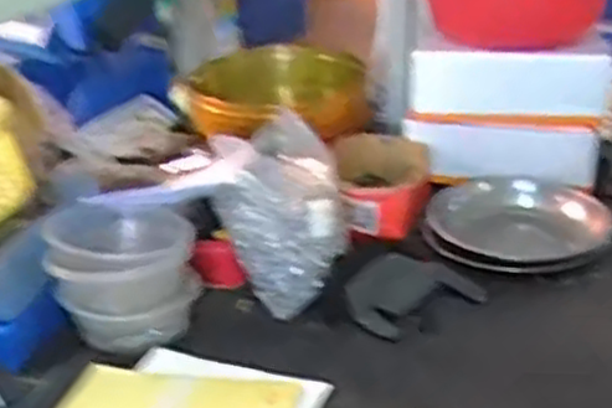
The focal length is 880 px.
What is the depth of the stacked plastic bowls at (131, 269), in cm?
88.5
